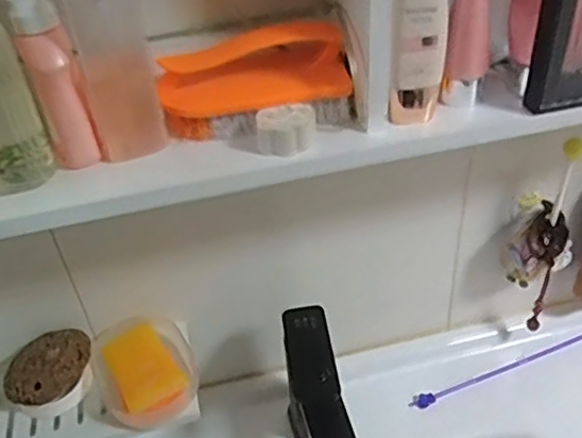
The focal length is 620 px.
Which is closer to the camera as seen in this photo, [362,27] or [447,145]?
[362,27]

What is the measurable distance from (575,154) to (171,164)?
388 millimetres

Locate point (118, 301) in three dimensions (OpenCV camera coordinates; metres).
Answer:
(-0.171, 0.082, 0.618)

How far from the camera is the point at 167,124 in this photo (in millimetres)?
447

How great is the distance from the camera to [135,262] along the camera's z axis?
0.598 meters

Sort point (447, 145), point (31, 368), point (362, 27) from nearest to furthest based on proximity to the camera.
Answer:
1. point (362, 27)
2. point (447, 145)
3. point (31, 368)

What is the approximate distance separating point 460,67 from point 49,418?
47.7 centimetres

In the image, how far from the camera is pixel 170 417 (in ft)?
1.850

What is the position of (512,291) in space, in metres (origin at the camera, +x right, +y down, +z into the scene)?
(0.263, 0.087, 0.740)

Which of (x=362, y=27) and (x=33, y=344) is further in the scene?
(x=33, y=344)

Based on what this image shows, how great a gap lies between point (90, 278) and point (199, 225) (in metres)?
0.114

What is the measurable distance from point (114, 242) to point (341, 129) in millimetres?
252

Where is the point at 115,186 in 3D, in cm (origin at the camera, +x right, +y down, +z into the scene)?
(-12.4, -2.3, 43.7)

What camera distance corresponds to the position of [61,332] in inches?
24.15

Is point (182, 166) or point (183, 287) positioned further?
point (183, 287)

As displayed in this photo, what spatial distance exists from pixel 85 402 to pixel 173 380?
3.62 inches

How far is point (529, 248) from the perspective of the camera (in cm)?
65.0

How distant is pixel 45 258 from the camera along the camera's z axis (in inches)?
22.44

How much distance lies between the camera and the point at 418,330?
2.562 feet

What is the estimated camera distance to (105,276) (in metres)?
0.599

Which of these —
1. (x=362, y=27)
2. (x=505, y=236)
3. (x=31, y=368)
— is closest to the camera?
(x=362, y=27)

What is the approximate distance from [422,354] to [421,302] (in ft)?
0.210

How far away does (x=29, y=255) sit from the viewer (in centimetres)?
56.2
